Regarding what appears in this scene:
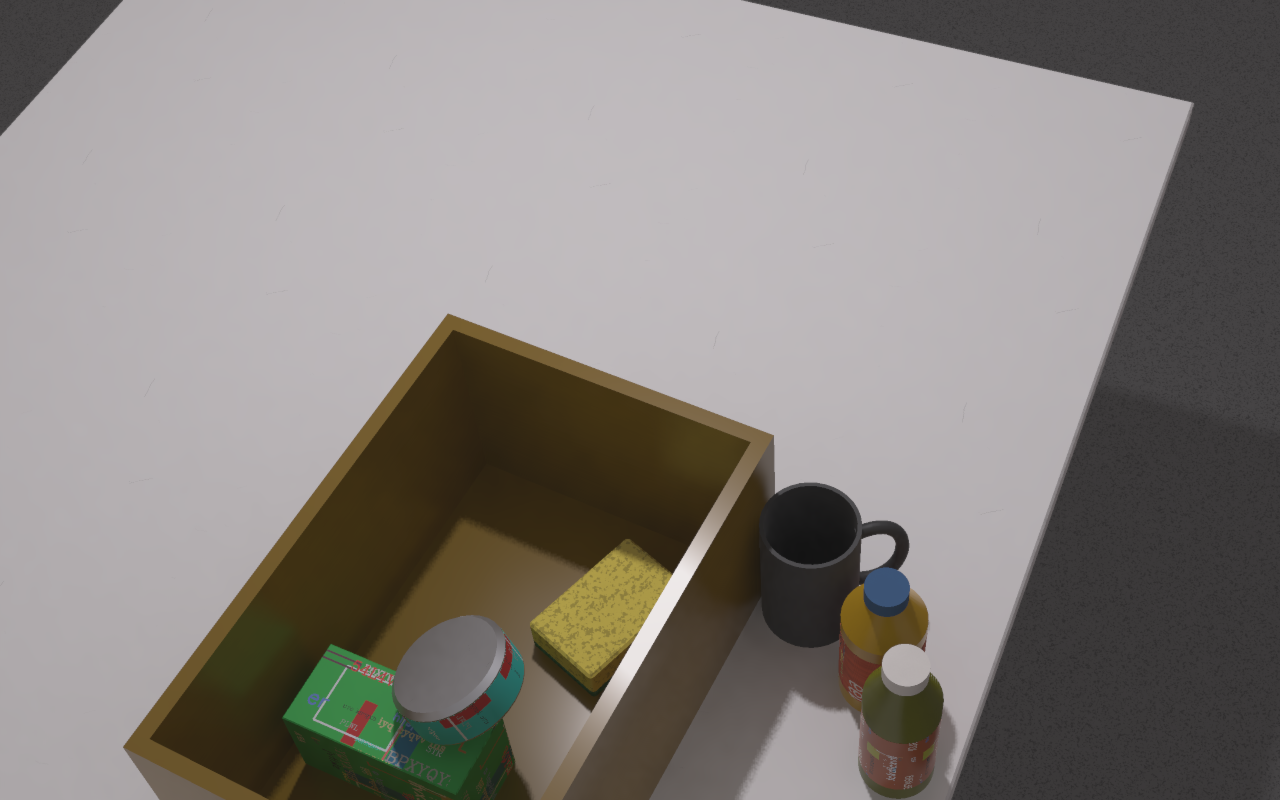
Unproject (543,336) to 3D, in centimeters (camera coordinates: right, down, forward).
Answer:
(-8.1, -5.3, 144.8)

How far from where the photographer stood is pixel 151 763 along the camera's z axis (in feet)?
3.439

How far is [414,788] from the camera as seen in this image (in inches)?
45.30

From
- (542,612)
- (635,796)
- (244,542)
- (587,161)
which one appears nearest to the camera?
(635,796)

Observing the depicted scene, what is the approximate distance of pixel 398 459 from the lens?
1228mm

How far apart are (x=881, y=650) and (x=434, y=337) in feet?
1.259

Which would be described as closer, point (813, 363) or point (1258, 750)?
point (813, 363)

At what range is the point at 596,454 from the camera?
1271mm

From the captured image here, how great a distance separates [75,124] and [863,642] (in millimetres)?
955

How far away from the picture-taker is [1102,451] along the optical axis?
2.100 m

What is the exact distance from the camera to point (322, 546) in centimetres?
117.0

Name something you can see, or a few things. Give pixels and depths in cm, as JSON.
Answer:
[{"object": "sponge", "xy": [601, 616], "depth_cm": 124.1}, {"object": "box", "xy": [381, 742], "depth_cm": 114.8}]

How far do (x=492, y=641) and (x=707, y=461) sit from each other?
0.658 ft

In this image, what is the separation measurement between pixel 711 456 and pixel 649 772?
0.219 m

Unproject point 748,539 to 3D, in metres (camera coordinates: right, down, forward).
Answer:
(0.075, 0.097, 1.191)

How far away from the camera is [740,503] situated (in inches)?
44.93

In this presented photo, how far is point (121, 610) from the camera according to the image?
4.309 feet

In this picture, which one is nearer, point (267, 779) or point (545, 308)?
point (267, 779)
